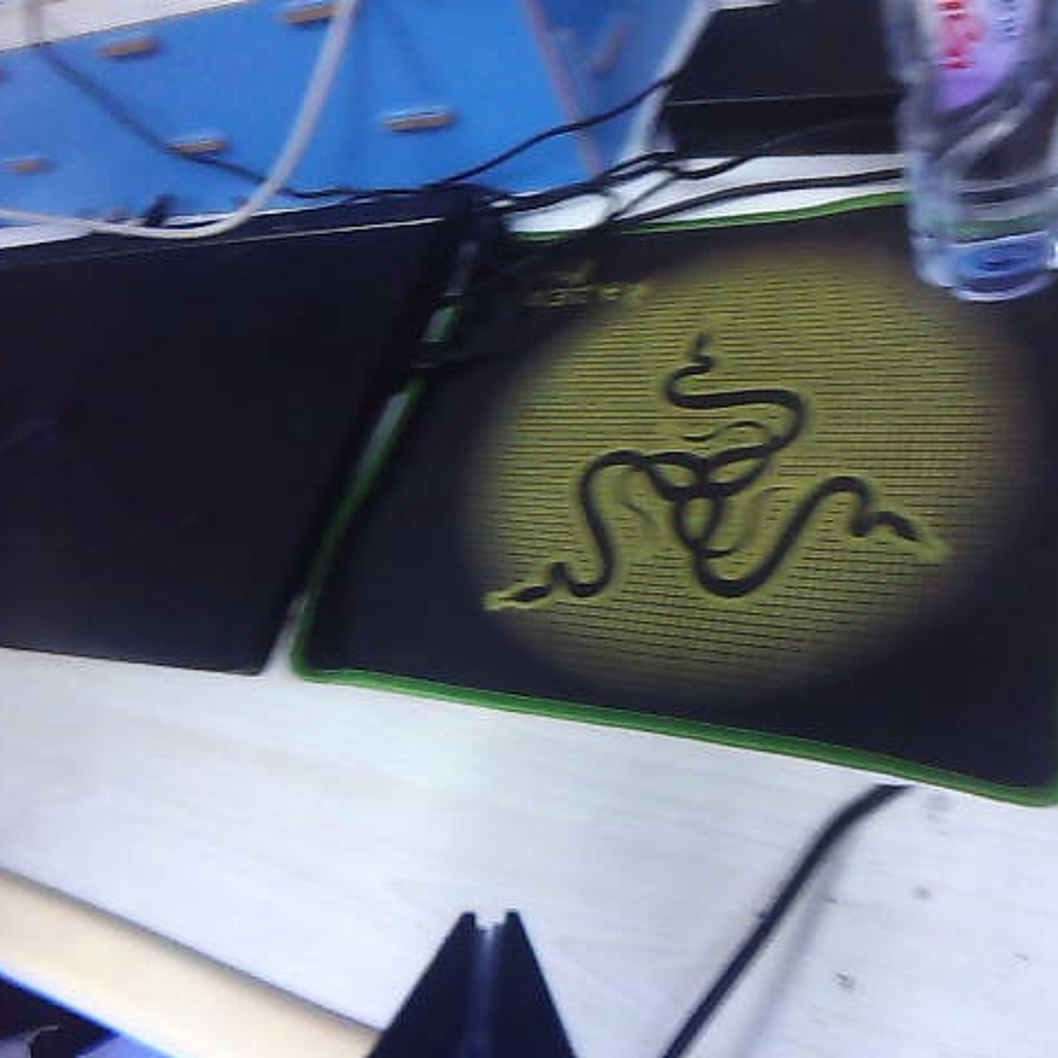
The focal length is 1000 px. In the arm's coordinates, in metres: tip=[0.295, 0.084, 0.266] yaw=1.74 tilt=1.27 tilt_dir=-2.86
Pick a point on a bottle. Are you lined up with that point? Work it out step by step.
Bottle: pixel (988, 67)
Going straight down, the gripper lands: below the picture
Offset right in the picture ≈ 0.102 m
Offset up in the picture ≈ 0.264 m
Picture right, in the arm's axes = (cos(yaw), sin(yaw)) = (cos(1.74), sin(1.74)) = (-0.168, 0.986)
Picture up, in the arm's axes = (-sin(yaw), cos(yaw)) = (-0.986, -0.168)
Move = offset right × picture right + offset up × picture up = 0.102 × (-0.168, 0.986) + 0.264 × (-0.986, -0.168) = (-0.277, 0.056) m
Target = tip + move = (0.295, 0.084) + (-0.277, 0.056) = (0.018, 0.140) m
Length of the move = √((-0.277)² + 0.056²) = 0.283 m
Lined up (within 0.02 m)? 0.283 ≥ 0.02, so no
